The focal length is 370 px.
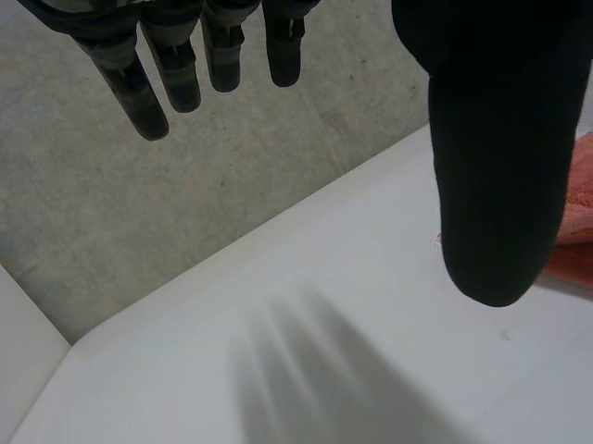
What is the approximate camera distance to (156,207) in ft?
2.044

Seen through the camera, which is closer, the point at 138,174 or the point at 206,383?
the point at 206,383

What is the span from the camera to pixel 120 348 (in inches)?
19.22

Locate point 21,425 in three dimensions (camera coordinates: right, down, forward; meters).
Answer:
(-0.322, 0.235, 0.422)

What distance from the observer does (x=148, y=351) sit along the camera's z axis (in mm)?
438

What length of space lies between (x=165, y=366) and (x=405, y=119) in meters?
0.612

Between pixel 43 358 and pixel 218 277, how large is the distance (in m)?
0.278

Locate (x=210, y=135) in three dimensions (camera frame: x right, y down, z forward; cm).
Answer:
(-15.0, -15.5, 62.9)

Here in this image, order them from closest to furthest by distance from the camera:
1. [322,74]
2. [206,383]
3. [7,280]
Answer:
1. [206,383]
2. [7,280]
3. [322,74]

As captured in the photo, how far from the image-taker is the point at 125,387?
1.262ft

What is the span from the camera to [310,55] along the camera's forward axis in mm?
654

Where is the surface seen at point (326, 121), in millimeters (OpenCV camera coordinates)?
(55, -194, 682)

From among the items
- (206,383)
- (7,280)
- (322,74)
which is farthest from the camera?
(322,74)

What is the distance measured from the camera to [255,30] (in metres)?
0.621

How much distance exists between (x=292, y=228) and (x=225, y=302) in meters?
0.170

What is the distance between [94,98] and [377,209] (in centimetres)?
47.2

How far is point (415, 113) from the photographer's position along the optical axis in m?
0.729

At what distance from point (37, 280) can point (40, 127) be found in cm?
24.7

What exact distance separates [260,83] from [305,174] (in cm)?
17.9

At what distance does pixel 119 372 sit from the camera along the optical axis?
0.424m

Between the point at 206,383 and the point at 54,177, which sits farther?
the point at 54,177

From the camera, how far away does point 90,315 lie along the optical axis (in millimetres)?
620

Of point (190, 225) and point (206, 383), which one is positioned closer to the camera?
point (206, 383)
